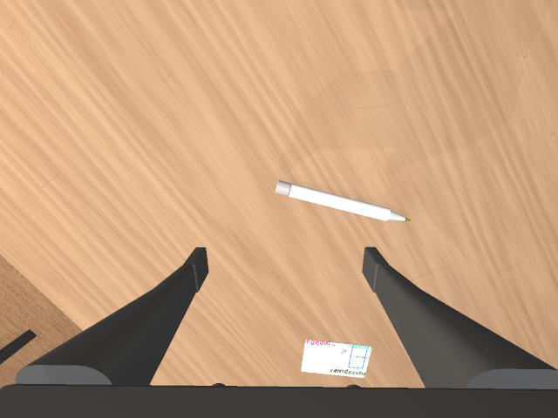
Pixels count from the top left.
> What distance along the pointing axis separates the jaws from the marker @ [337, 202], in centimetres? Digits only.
10.2
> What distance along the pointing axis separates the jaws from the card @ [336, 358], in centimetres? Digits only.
10.9
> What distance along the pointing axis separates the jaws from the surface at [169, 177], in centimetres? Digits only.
12.0
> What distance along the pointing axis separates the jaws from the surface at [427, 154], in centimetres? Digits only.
11.5
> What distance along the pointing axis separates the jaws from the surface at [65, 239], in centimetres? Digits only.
12.1
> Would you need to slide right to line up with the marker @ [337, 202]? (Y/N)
Y
